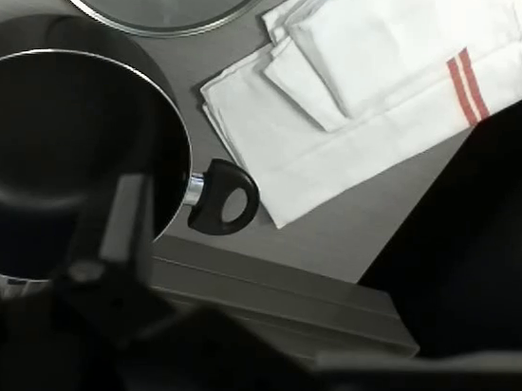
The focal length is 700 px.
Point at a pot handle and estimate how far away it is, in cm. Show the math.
Location: (227, 177)
Opposite edges: (199, 195), (259, 201)
Size in the image = √((259 − 199)² + (201 − 195)²) = 60 px
Actual size ≈ 5.8 cm
Depth = focal length × actual size ÷ size in the image = 700 × 5.8 ÷ 60 = 67.7 cm
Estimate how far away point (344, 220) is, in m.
0.830
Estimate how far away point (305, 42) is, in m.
0.676
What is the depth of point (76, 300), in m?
0.109
